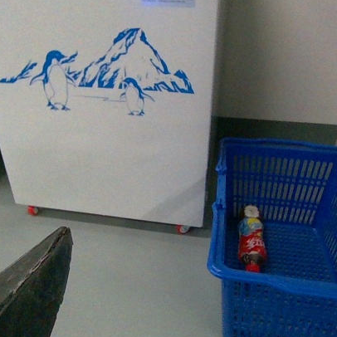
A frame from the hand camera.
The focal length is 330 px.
For the drink at pixel (251,239) versus the point at (109,80), closer to the camera is the point at (109,80).
Along the camera's viewing axis, the point at (207,145) is 0.718 m out.
From where the picture was taken, the point at (237,301) is about 0.560 m away.
Of the two, the point at (238,262) and the point at (158,53), the farther is the point at (238,262).
The point at (14,82) has a depth from the camera of 0.723 m.
